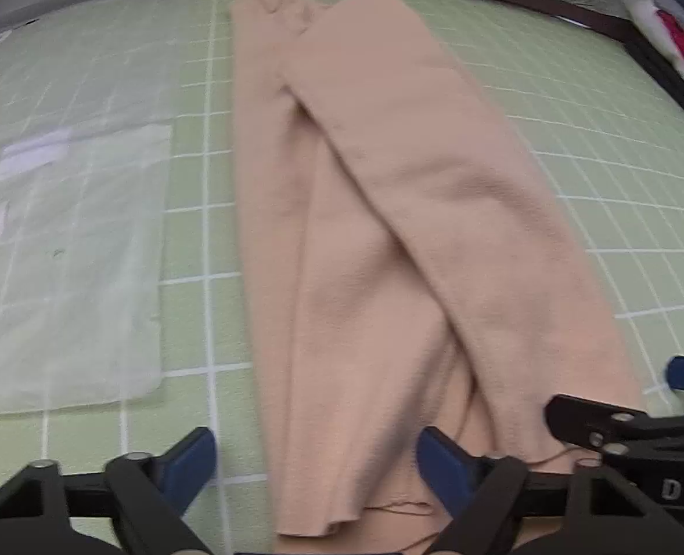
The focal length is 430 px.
Prompt: Estimate the camera's range to the spot at (79, 502). Reply in plain English.
Response: Looking through the camera, the spot at (79, 502) is about 7.4cm away.

Prompt: Between the green grid mat @ (637, 190) and the peach garment @ (393, 236), which is nearer the lens? Reply in plain English.
Response: Out of the peach garment @ (393, 236) and the green grid mat @ (637, 190), closest to the camera is the peach garment.

Prompt: Which is nearer to us in this shot, the spot at (543, 168) or the spot at (568, 398)? Reply in plain English.
Response: Out of the spot at (543, 168) and the spot at (568, 398), closest to the camera is the spot at (568, 398).

Prompt: How far away from the viewer does the spot at (6, 126) sit? Reply in plain English.
Response: Looking through the camera, the spot at (6, 126) is about 26.3cm away.

Prompt: What distance separates the spot at (392, 352) from the camera? Reply in plain English.
Response: The z-distance from the camera to the spot at (392, 352) is 16.3cm.

Prompt: Distance from camera: which is greater, the spot at (418, 369) or the spot at (384, 18)? Reply in plain English.
Response: Of the spot at (418, 369) and the spot at (384, 18), the one sitting further away is the spot at (384, 18).

Prompt: how far is it the peach garment @ (393, 236) to the spot at (6, 126)
Reply in plain English.
Response: A string stretched from the peach garment @ (393, 236) to the spot at (6, 126) would measure 32.3cm.

